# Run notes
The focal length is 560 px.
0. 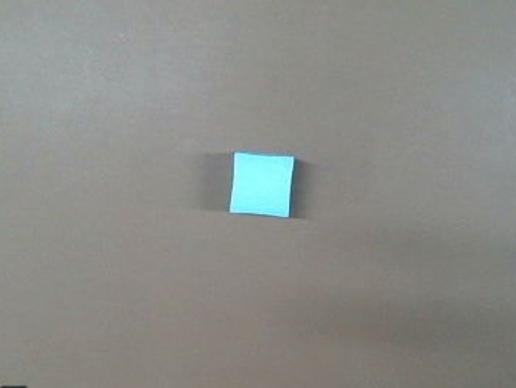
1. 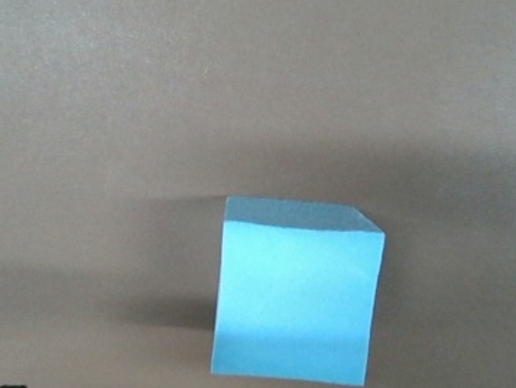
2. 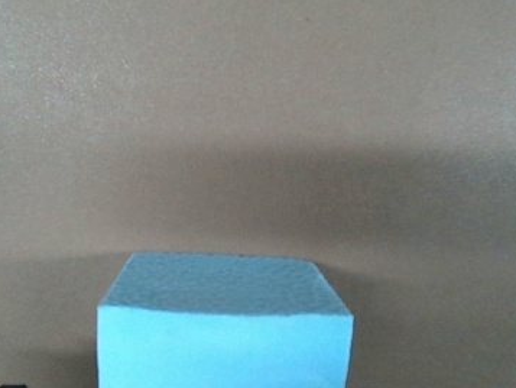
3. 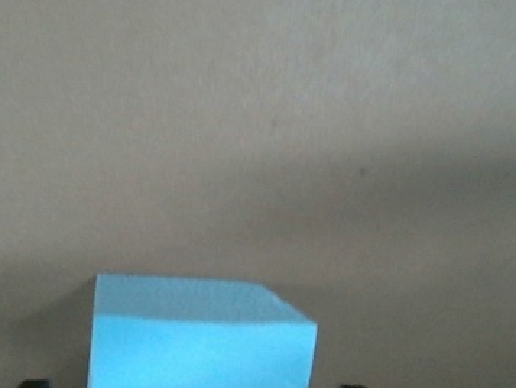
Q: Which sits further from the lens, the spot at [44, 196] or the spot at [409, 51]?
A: The spot at [409, 51]
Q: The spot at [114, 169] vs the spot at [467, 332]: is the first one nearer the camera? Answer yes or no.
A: Yes
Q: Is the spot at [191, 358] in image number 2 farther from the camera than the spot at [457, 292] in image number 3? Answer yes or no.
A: No
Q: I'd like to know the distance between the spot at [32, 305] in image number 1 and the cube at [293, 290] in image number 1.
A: ~135 mm
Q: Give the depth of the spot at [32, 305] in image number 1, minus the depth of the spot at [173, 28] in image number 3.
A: 73 mm
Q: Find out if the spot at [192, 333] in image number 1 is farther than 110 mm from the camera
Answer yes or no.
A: Yes
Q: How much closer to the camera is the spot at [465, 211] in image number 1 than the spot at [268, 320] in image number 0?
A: 371 mm
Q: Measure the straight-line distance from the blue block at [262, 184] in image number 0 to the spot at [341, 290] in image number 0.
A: ~164 mm
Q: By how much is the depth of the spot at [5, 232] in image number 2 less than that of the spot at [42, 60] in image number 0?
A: 436 mm
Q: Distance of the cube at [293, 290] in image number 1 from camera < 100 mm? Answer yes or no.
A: No
